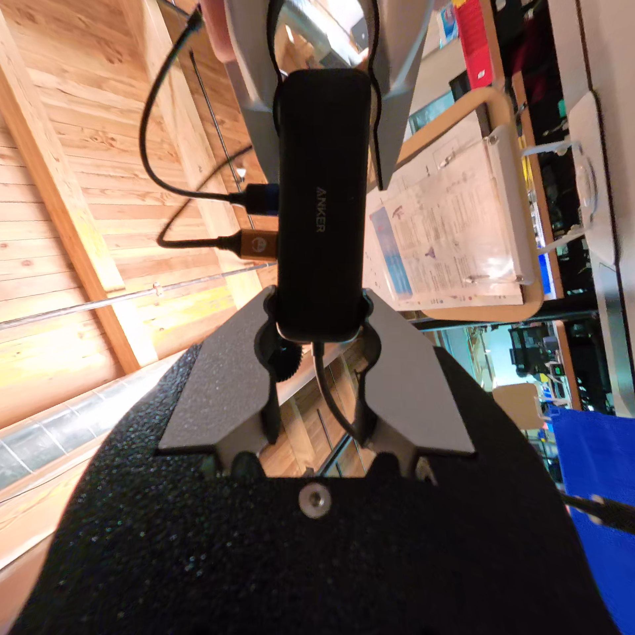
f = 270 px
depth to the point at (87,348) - 202 cm
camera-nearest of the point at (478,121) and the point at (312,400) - The point at (478,121)
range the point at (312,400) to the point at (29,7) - 456 cm
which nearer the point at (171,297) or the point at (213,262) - The point at (171,297)
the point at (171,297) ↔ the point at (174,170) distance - 136 cm
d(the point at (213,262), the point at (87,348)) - 140 cm
